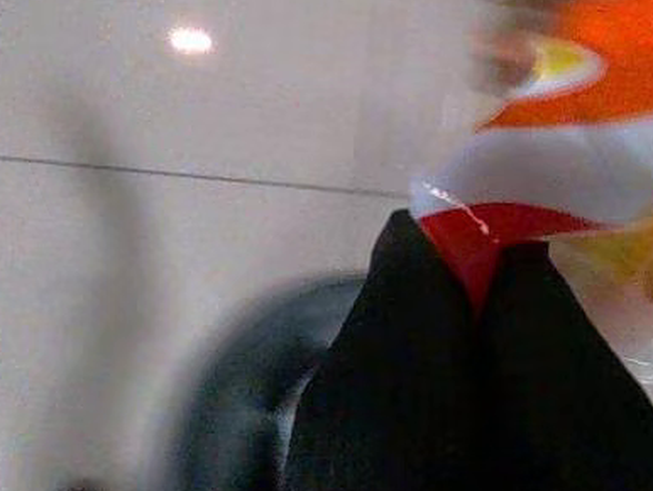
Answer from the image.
depth of the spot at (379, 158)
Answer: about 726 mm
Where along the depth axis is the spot at (0, 253), counting from the camera?
Answer: about 761 mm
Depth of the spot at (66, 334) from the viewer?
Answer: about 727 mm
